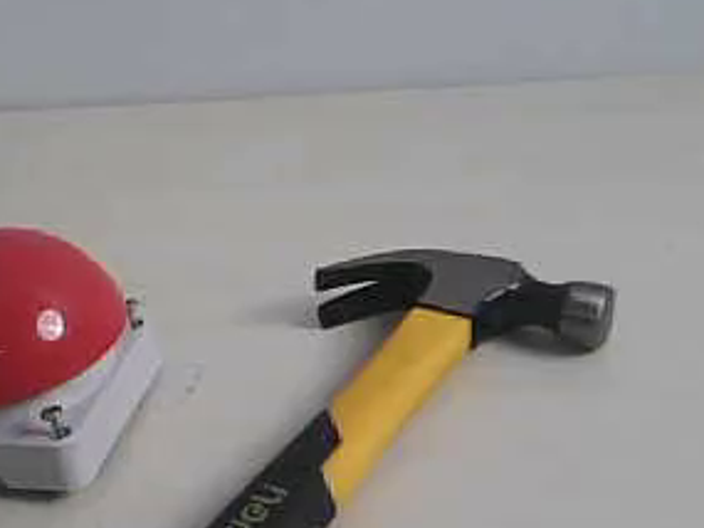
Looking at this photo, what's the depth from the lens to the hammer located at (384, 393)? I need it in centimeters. 41.9 cm
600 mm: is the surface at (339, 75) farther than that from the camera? yes
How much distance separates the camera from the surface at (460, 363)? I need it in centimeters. 46.8 cm
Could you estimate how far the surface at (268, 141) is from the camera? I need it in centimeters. 66.0 cm
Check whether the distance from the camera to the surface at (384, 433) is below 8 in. no
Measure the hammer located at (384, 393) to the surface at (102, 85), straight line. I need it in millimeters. 383 mm
